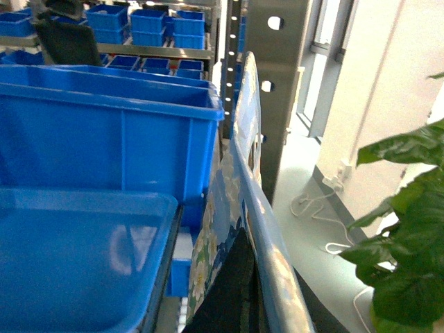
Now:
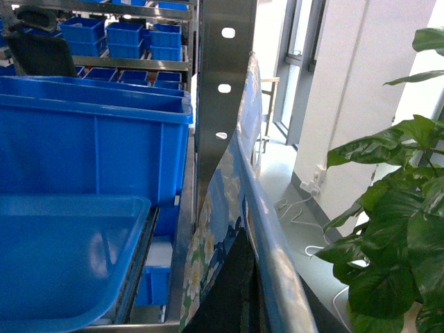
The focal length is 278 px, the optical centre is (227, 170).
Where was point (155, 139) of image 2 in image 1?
[184, 135]
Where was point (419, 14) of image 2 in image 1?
out of view
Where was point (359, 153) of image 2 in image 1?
[393, 152]
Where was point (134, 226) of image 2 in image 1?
[161, 226]
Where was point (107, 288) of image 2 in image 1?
[136, 298]
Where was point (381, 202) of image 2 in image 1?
[416, 204]
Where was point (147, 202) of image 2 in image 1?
[173, 201]
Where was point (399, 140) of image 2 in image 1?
[439, 139]
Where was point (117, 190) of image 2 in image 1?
[143, 187]
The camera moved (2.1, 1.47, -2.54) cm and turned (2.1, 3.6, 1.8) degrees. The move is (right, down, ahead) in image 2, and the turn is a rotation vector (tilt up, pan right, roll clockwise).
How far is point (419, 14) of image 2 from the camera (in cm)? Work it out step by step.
In image 1: out of view, so can't triangulate
Depth by eye ≈ 113.9 cm
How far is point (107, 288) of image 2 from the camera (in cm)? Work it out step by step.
In image 1: (136, 298)
Lens distortion: small
With the camera's turn undone = (136, 298) rotated by (-2.1, -3.6, -1.8) degrees = (119, 317)
Disparity in y = 317 − 288 = 29 px
Pixels from centre = 317 − 170 = 147 px
Depth = (focal length × move down − pixels from centre × move ahead) ÷ disparity = (278 × 1.47 − 147 × (-2.54)) ÷ 29 = (408.66 − (-373.38)) ÷ 29 = 782.04 ÷ 29 = 27.0 cm
